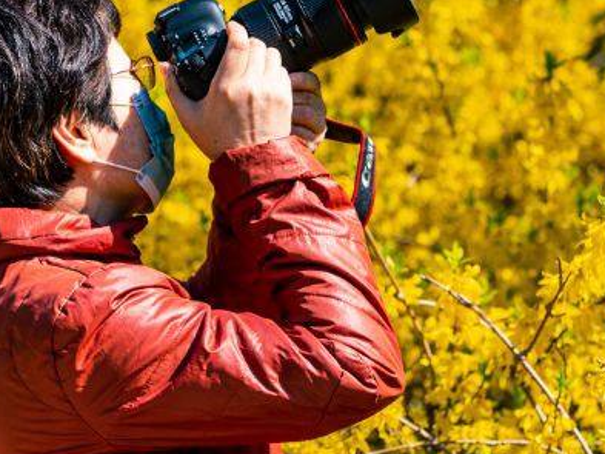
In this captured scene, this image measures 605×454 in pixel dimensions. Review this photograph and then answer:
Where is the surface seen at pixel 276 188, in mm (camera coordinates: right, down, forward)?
(-26, -38, 3305)

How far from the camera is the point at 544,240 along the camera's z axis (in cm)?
621

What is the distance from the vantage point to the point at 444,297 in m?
4.73

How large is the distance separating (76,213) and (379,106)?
3.51 m

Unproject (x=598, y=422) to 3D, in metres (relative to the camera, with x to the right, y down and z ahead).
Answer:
(0.39, 0.26, 4.44)

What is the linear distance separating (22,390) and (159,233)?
295 cm

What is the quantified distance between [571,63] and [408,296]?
217 centimetres

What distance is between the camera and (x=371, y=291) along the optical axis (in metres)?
3.31

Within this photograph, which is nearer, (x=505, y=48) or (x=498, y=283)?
(x=498, y=283)

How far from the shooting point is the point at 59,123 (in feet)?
11.2

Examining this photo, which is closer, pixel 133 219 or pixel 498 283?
pixel 133 219

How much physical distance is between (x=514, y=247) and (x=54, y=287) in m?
3.01

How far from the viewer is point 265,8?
147 inches

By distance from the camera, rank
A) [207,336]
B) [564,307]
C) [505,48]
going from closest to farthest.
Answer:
[207,336], [564,307], [505,48]

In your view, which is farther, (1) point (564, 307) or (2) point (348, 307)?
(1) point (564, 307)

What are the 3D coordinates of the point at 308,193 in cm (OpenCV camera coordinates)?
(1, -3, 331)

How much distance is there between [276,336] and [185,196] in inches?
126

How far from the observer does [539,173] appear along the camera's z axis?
6.04m

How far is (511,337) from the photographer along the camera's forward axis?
4.92 metres

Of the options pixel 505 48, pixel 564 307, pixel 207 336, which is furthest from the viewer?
pixel 505 48

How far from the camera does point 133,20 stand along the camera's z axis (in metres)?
7.48

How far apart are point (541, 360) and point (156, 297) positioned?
5.37 ft

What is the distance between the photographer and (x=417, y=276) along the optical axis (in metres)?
4.48
